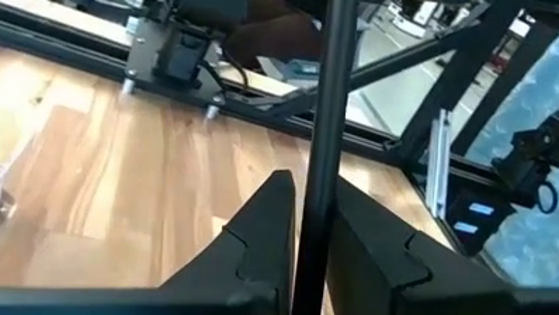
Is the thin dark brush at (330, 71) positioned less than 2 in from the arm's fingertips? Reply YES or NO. YES.
